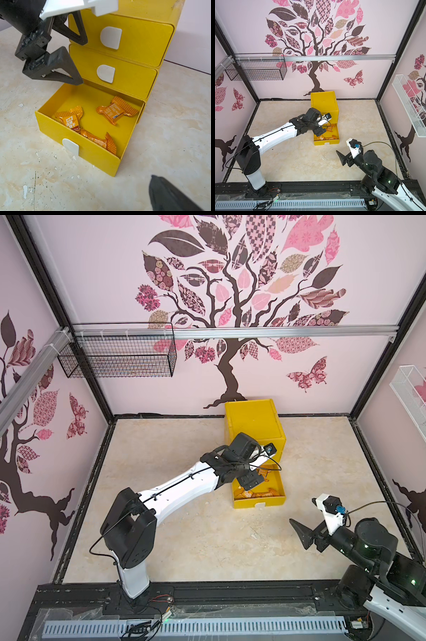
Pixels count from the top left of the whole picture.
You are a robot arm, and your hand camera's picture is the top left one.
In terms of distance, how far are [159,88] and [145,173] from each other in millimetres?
259

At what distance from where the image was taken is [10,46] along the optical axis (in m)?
0.593

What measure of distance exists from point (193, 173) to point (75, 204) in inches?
9.11

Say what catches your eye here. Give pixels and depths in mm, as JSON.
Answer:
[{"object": "drawer", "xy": [135, 36], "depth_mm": 289}]

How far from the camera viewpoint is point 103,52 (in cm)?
32.8

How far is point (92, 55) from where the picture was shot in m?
0.343

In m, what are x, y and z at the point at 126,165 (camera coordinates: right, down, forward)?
(0.037, 0.111, 0.350)

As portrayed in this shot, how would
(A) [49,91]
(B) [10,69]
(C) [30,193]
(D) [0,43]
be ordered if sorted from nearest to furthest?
(C) [30,193] < (A) [49,91] < (B) [10,69] < (D) [0,43]

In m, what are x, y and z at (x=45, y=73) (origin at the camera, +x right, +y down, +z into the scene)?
(-0.087, -0.043, 0.222)

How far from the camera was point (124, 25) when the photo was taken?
284 millimetres

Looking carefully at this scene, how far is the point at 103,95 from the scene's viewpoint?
46.9cm

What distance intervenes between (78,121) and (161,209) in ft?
1.022

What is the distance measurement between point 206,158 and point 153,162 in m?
0.111

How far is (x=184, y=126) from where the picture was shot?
1.439 ft

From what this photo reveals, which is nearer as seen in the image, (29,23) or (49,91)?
(29,23)

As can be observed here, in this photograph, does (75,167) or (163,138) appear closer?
(75,167)

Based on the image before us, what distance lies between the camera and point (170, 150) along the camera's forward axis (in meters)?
0.389

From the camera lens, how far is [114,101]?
43.8 centimetres
